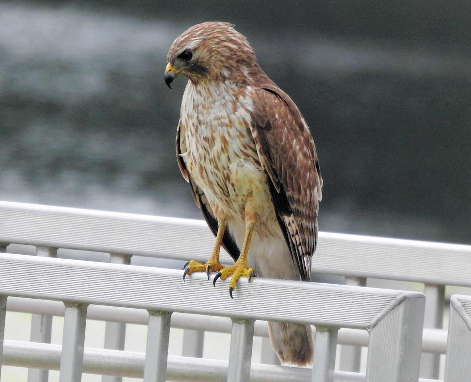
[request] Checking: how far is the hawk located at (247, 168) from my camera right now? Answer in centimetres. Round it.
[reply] Maybe 96 centimetres.
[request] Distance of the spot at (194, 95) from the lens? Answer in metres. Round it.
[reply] The spot at (194, 95) sits about 0.97 metres away.
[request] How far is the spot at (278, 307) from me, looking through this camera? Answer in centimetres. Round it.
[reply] 77 centimetres or so.
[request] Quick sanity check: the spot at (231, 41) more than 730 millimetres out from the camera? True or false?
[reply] True.
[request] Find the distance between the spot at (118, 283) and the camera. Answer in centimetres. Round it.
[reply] The depth is 79 centimetres.
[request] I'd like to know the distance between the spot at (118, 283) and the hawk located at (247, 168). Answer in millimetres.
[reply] They're about 252 millimetres apart.
